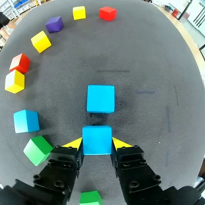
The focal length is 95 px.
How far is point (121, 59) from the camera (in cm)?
14.5
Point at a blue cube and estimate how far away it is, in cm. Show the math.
Pixel: (97, 140)
Opposite edges: (82, 140), (112, 140)
Apparent span = 112 - 82 = 30 px
True span ≈ 3.0 cm
Depth = focal length × true span / apparent span = 95 × 3.0 / 30 = 9.5 cm
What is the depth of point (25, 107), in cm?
12.7
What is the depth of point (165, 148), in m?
0.125
